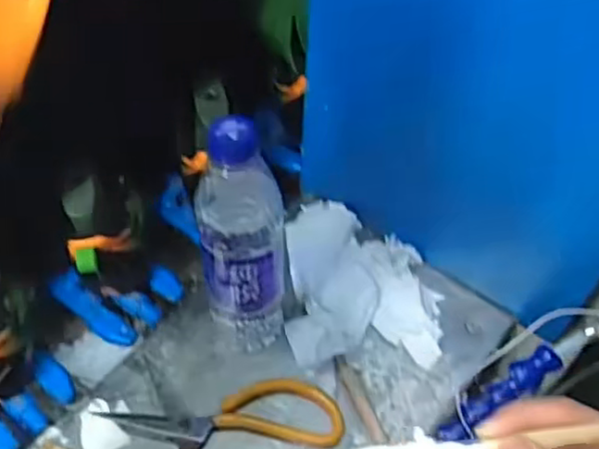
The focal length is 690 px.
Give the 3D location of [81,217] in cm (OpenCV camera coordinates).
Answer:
(-18.6, -0.6, 56.8)

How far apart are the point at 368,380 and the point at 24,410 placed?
303mm

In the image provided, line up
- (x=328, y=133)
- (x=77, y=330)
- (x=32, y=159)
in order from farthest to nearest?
(x=77, y=330) → (x=328, y=133) → (x=32, y=159)

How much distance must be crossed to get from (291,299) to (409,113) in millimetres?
193

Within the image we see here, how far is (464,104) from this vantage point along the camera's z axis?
564 mm

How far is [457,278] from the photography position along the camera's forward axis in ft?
2.17

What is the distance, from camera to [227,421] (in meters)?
0.56

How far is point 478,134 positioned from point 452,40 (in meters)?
0.08

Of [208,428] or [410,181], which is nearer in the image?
[208,428]

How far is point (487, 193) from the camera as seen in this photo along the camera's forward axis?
593 millimetres

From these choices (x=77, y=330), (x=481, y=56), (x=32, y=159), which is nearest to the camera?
(x=481, y=56)

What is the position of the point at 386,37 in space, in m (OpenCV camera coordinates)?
(0.065, -0.144, 0.553)

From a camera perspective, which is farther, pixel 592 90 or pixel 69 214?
pixel 69 214

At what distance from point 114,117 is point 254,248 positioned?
0.721 feet

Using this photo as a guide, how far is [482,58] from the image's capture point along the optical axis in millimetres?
526

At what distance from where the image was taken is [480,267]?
0.64m

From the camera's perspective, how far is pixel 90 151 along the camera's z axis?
0.60 metres

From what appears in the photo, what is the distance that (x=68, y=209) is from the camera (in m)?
0.57

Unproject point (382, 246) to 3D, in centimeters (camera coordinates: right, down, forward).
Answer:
(7.8, 2.2, 67.1)

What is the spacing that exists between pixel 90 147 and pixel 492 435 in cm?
42.7

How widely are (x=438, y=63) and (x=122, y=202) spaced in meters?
0.31

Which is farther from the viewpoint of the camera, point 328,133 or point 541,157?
point 328,133

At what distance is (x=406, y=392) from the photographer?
591mm
